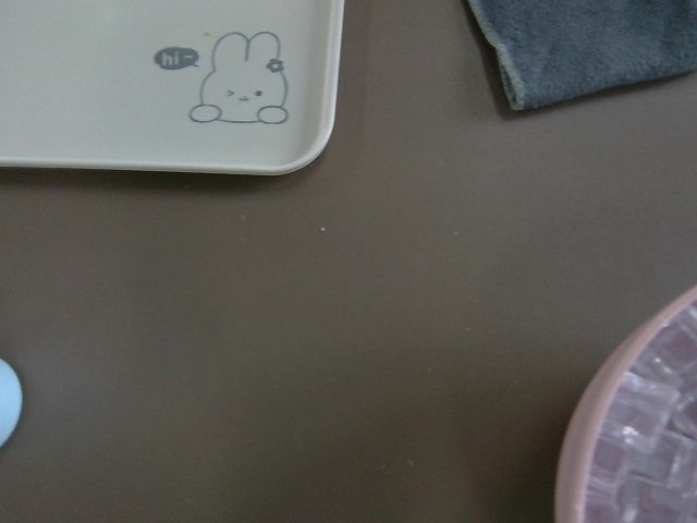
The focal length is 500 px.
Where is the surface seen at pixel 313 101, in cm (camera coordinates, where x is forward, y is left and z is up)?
(30.3, 2.2, 9.5)

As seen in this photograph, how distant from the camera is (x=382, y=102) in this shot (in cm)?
30.4

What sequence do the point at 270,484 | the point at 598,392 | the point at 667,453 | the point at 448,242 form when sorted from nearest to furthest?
the point at 598,392 < the point at 667,453 < the point at 270,484 < the point at 448,242

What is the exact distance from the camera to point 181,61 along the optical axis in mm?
316

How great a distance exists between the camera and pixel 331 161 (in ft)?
0.973

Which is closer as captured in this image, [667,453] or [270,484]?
[667,453]

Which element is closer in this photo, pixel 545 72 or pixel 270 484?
pixel 270 484

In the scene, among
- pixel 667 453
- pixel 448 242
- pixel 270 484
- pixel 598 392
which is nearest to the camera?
pixel 598 392

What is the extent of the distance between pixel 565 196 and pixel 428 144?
83 mm

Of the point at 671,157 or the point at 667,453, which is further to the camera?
the point at 671,157

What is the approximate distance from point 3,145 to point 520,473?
0.352m

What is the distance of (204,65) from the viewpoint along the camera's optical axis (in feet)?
1.031

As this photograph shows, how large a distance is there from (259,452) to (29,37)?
0.301 m

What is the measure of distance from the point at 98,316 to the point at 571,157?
283mm

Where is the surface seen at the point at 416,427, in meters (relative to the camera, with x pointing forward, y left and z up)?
(0.261, -0.034, -0.087)

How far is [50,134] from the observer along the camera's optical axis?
309 mm

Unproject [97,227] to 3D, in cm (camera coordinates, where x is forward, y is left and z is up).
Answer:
(29.4, 14.7, 1.9)

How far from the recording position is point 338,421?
0.864 ft

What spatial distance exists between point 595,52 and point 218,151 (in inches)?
8.91

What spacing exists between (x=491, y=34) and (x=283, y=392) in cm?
24.0

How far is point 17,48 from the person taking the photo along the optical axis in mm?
325

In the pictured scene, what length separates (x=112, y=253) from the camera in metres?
0.290

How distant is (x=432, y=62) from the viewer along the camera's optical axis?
12.14 inches
